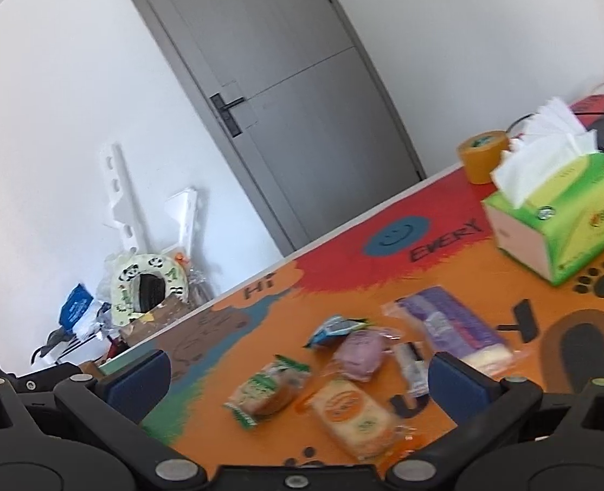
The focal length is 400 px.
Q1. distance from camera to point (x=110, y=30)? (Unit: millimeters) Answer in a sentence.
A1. The distance from the camera to point (x=110, y=30) is 1639 millimeters.

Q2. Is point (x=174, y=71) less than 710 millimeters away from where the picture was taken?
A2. No.

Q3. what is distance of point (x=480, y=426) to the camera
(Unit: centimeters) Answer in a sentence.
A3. The distance between the lens and point (x=480, y=426) is 6.7 centimeters.

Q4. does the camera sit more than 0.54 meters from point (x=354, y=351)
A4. No.

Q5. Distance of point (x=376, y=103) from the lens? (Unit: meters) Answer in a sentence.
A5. The range from the camera to point (x=376, y=103) is 1.925 meters.

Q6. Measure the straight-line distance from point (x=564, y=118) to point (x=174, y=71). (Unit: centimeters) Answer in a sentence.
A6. The distance from point (x=564, y=118) to point (x=174, y=71) is 183.0 centimeters.

